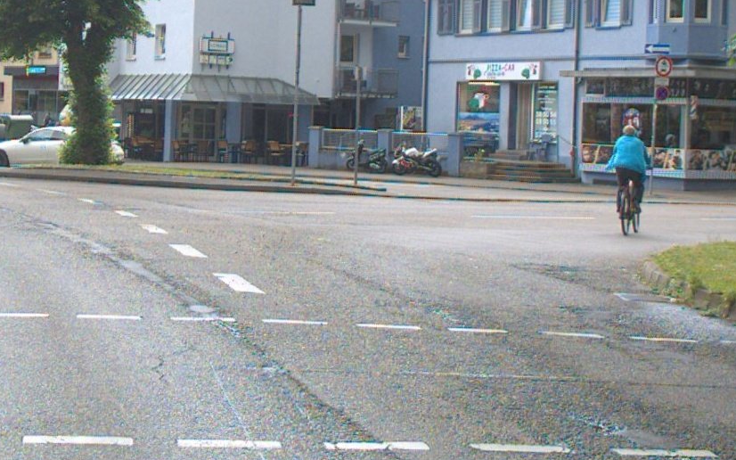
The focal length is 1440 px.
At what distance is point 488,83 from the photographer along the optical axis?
5328 centimetres

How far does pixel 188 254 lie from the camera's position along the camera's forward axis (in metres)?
15.8

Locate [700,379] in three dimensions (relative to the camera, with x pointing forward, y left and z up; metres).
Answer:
(9.48, -2.07, -0.88)

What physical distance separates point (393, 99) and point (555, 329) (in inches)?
2011

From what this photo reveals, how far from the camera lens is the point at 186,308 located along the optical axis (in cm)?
1134

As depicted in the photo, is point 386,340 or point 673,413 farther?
point 386,340

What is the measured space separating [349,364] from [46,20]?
29.4 metres

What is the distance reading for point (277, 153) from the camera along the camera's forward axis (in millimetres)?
54313

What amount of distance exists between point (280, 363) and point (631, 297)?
6.07 meters

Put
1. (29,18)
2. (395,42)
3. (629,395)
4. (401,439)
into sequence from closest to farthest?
(401,439) < (629,395) < (29,18) < (395,42)

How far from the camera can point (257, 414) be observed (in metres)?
7.47

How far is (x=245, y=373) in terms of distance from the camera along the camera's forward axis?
8550mm

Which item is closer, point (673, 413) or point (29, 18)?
point (673, 413)

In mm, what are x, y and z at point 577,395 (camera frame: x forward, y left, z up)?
(8492, -1180, -889)

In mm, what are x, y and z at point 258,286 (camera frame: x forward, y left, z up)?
(12990, 981, -485)

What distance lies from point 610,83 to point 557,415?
40.9m

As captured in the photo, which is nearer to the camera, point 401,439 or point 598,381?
point 401,439

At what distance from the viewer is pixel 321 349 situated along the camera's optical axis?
9629mm

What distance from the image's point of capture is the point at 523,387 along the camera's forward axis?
8.70m

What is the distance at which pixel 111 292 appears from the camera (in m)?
12.0

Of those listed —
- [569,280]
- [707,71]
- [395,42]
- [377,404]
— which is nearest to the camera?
[377,404]

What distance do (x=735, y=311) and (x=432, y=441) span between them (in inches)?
261

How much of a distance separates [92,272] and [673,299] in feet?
18.2
